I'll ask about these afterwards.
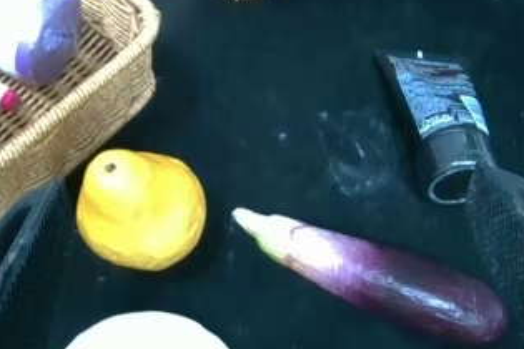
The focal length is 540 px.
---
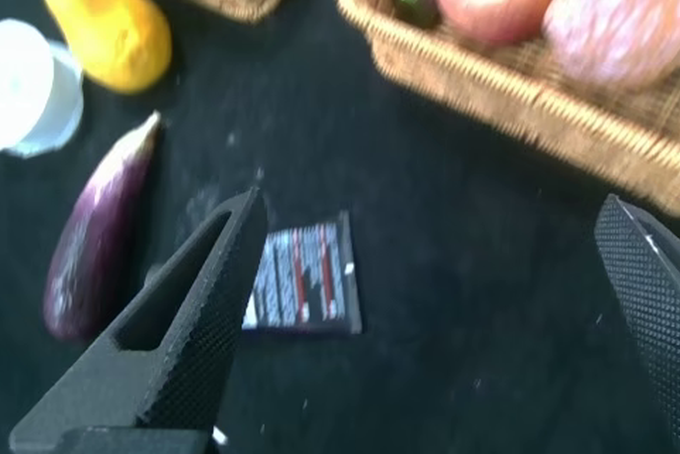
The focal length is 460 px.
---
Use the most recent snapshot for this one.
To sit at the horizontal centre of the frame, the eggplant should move right.
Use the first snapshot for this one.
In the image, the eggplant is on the right.
